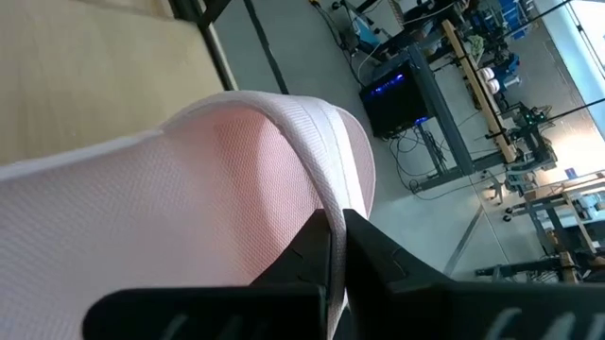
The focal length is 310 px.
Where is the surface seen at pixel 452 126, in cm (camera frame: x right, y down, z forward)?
(119.8, -37.7, 255.6)

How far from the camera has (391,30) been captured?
3659mm

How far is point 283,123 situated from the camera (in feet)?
0.305

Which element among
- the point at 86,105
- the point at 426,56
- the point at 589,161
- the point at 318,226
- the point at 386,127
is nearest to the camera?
the point at 318,226

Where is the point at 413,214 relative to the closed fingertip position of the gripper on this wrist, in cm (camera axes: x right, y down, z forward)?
(89.2, 36.1, 253.7)

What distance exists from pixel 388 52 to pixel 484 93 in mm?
1123

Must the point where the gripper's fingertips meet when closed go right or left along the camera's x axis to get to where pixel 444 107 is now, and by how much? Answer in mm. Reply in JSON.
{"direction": "right", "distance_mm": 1111}

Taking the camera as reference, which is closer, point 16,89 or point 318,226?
point 318,226

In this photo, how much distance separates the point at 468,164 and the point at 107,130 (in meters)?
2.826

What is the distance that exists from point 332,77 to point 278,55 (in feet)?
2.059

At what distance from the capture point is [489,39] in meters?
2.741

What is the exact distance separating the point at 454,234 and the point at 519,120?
1.271 meters

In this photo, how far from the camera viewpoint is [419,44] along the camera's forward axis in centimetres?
291.6

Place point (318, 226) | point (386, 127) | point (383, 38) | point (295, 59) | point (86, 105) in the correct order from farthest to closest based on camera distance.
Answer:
point (383, 38) > point (386, 127) > point (295, 59) > point (86, 105) > point (318, 226)

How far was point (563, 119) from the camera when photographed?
419.3 cm

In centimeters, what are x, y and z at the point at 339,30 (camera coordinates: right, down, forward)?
(30.6, -140.4, 305.1)

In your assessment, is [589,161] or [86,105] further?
[589,161]

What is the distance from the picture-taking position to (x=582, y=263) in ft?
9.337

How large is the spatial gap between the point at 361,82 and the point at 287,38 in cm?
96.7

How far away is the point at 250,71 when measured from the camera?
1.858 m

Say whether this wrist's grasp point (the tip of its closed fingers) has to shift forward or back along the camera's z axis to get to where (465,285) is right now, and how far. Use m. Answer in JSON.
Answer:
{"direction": "back", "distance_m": 0.074}

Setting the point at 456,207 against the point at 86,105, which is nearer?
the point at 86,105

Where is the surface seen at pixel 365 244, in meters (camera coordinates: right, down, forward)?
(0.014, 0.018, 0.076)

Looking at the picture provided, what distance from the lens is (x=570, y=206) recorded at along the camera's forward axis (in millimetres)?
4374

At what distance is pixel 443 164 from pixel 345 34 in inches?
63.77

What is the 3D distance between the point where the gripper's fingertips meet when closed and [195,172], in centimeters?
6.4

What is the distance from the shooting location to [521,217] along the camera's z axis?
5006 mm
